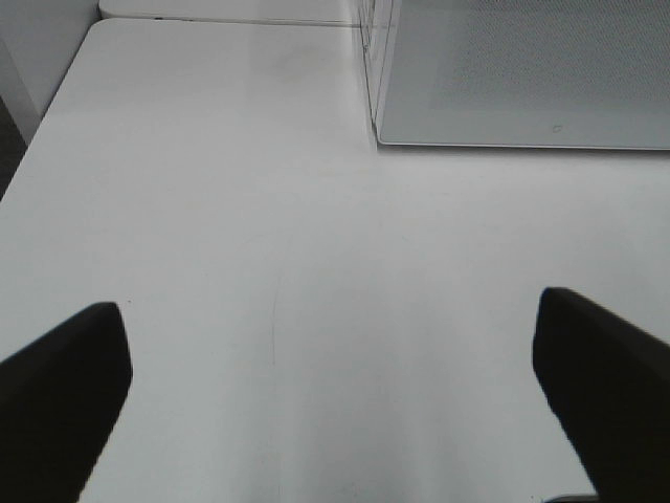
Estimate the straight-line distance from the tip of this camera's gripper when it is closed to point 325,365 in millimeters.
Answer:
267

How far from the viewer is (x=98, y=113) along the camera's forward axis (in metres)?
0.56

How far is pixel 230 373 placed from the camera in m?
0.37

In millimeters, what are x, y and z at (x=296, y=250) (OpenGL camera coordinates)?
(-31, -19, -447)

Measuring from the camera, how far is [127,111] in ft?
1.84

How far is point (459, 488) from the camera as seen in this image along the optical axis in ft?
1.08

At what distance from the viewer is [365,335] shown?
1.299ft

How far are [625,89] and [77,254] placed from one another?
50.8 cm

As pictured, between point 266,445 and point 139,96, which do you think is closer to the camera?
point 266,445

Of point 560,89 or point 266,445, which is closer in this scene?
point 266,445

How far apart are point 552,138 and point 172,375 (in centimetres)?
41.7

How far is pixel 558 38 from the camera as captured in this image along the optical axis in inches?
17.38

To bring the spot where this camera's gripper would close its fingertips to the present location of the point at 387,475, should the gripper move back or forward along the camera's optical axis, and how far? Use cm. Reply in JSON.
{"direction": "forward", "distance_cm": 21.1}

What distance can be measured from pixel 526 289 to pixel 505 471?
149 mm

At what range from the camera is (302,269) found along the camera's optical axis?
17.09 inches

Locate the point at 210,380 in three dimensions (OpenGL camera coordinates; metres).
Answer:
(-0.086, -0.108, -0.367)

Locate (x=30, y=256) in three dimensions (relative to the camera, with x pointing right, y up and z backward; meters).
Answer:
(-0.249, -0.023, -0.430)

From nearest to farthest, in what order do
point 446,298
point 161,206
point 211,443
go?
point 211,443 → point 446,298 → point 161,206

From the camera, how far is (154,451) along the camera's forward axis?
335 millimetres

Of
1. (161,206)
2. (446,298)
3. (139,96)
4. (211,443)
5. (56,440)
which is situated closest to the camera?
(56,440)

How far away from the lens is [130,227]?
0.46m

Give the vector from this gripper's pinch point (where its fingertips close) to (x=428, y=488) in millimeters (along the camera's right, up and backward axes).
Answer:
(60, -132, -207)

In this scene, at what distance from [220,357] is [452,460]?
17.5 centimetres

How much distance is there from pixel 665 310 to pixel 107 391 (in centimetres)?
44.7

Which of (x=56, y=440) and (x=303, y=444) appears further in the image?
(x=303, y=444)

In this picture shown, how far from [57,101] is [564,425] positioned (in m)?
0.60

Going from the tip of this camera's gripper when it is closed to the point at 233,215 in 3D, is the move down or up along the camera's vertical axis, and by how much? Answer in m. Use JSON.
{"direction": "up", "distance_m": 0.044}
